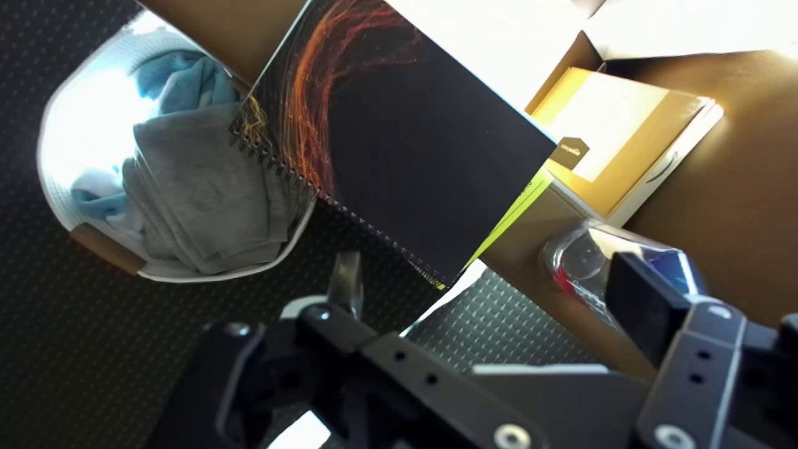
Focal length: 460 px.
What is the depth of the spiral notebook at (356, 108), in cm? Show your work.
Real span ~ 21.9 cm
Edge pixels: (277, 49), (502, 216)
Span in pixels = sqrt((502 - 277)**2 + (216 - 49)**2) = 280 px
Distance from the camera = focal length * real span / span in pixels = 460 * 21.9 / 280 = 36.0 cm
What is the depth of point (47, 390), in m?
1.102
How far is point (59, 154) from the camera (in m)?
0.715
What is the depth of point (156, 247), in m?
0.779
